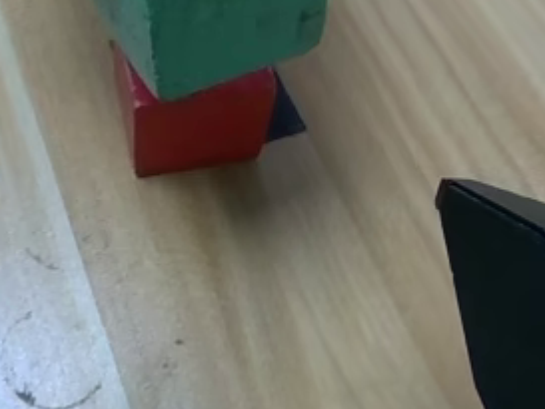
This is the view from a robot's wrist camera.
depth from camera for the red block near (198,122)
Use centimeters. 22.1
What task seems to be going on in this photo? Blocks seem to be getting stacked or unstacked.
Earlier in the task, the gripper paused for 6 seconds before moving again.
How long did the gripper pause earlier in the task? 6 seconds
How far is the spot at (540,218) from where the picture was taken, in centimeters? 11.1
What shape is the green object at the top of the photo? It is a chunky block with flat faces and straight edges.
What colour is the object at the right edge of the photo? Black
